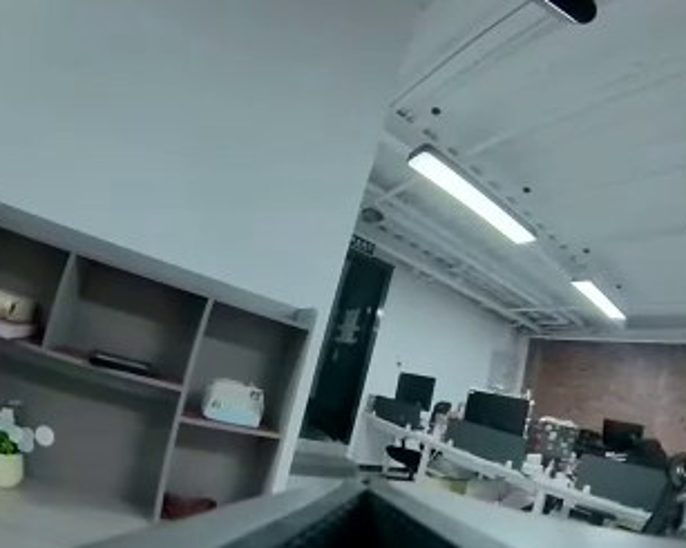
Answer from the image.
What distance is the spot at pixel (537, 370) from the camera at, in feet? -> Looking through the camera, the spot at pixel (537, 370) is about 16.2 ft away.
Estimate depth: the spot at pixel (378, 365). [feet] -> The spot at pixel (378, 365) has a depth from the camera of 14.0 ft.
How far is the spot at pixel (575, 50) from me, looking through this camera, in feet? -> The spot at pixel (575, 50) appears at a camera distance of 4.4 ft.
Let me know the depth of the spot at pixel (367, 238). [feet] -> The distance between the lens and the spot at pixel (367, 238) is 12.9 ft.
